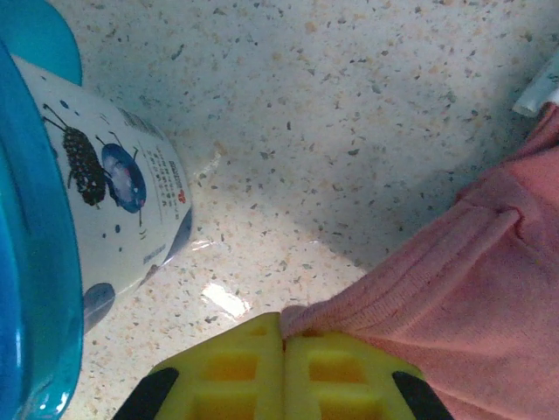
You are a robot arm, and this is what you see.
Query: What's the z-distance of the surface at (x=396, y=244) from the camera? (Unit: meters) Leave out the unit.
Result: 0.138
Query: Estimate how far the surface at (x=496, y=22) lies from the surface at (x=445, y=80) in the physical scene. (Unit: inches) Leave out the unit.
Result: 1.0
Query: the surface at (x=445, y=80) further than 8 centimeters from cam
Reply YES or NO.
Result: YES
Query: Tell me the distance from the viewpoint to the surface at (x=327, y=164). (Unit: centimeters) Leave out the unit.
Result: 14.0
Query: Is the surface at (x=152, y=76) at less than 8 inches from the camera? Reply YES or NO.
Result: YES
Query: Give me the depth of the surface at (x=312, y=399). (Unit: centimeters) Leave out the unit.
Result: 5.5
